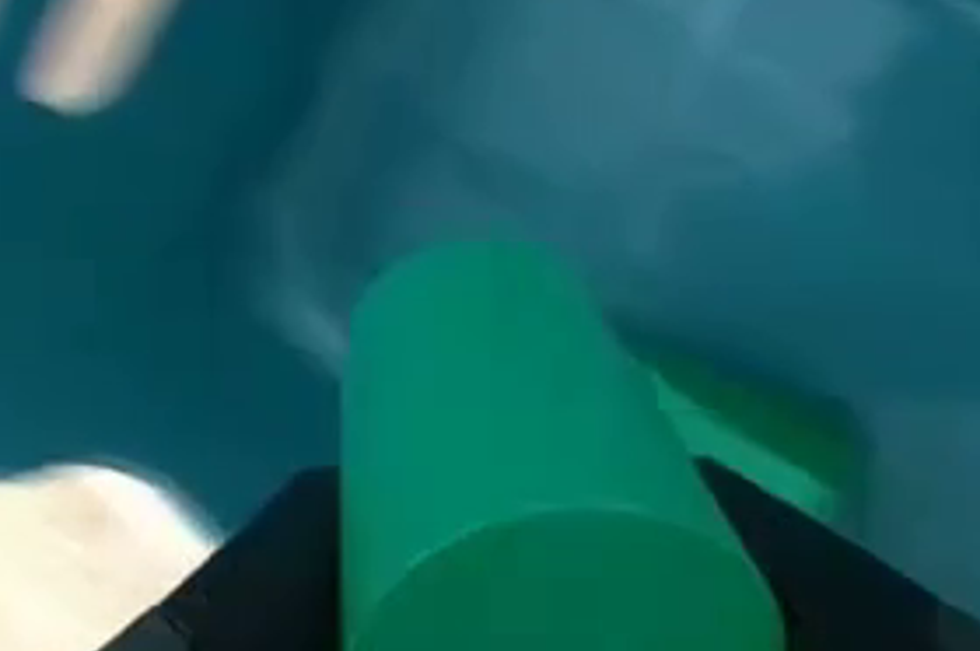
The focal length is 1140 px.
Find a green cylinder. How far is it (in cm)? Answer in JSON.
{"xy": [547, 565], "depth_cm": 7.1}
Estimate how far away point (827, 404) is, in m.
0.178
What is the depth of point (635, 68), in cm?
18.3
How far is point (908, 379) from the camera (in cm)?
17.2
